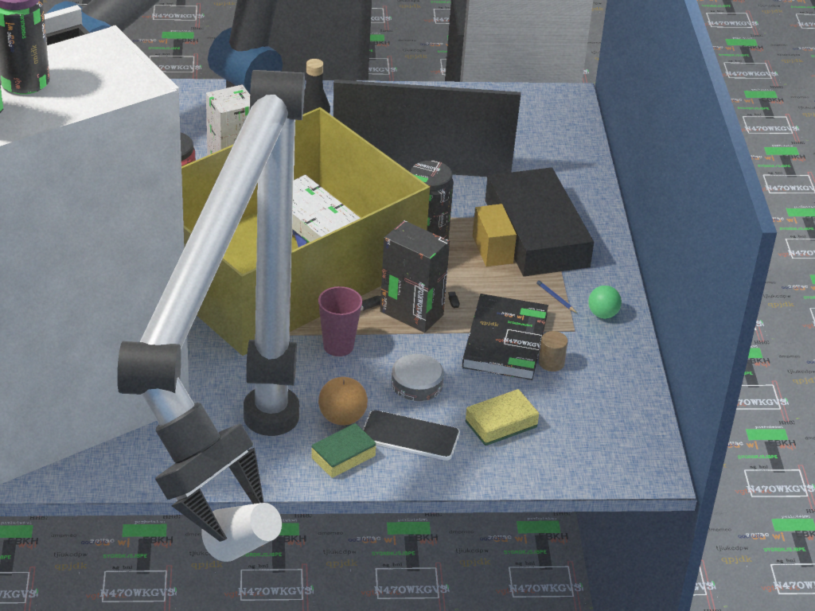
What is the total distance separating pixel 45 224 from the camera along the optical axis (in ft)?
8.32

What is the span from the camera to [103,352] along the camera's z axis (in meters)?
2.74

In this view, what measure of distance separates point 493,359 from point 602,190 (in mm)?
563

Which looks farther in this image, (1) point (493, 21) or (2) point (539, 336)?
(1) point (493, 21)

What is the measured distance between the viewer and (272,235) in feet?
8.86

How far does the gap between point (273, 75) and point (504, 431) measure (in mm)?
697

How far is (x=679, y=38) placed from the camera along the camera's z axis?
2976mm

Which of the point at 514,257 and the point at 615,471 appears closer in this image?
the point at 615,471

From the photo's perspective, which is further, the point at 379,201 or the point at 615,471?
the point at 379,201

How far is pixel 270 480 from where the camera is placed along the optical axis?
9.223ft

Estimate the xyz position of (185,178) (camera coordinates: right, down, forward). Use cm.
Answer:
(-38.2, -21.9, 314.8)

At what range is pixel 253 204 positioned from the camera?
130.03 inches

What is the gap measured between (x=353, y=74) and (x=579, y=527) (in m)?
1.48

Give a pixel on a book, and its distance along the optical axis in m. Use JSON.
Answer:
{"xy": [505, 336], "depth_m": 3.063}

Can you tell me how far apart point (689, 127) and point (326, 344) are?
0.69 m

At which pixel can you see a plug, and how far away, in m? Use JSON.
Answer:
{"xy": [371, 302], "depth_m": 3.124}

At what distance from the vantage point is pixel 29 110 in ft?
8.13

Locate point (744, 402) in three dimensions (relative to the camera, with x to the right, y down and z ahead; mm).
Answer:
(783, 225, 4249)

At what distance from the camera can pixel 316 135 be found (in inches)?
130.64
